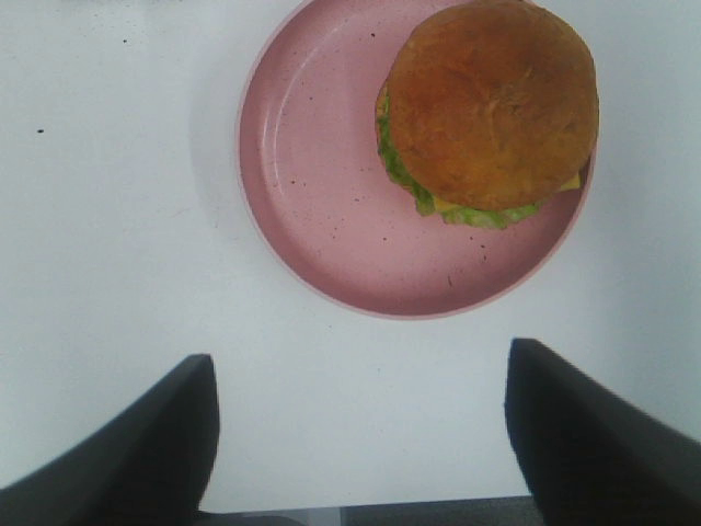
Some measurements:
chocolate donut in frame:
No.
fingertips to the pink plate at (318,198):
24.0 centimeters.
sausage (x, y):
No sausage in this image.
